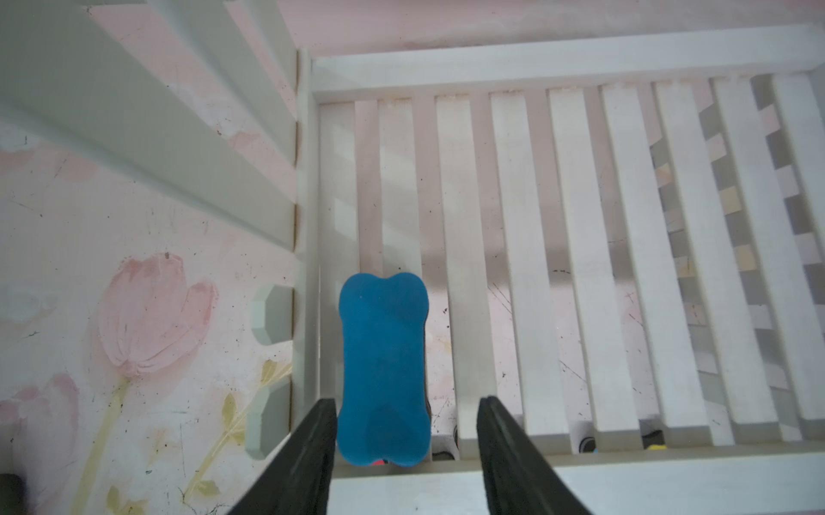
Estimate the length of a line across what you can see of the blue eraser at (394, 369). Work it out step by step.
Actual size ≈ 3.2 cm
Edge pixels: (344, 369), (424, 369)
Size in the image = 424 − 344 = 80 px
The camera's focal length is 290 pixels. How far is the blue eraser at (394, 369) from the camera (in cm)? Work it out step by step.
Distance = focal length × actual size ÷ size in the image = 290 × 3.2 ÷ 80 = 11.6 cm
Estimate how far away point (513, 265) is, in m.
0.141
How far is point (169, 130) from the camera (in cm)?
6.4
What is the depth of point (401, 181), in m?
0.151
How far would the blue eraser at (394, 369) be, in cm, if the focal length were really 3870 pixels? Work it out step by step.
Distance = focal length × actual size ÷ size in the image = 3870 × 3.2 ÷ 80 = 154.8 cm
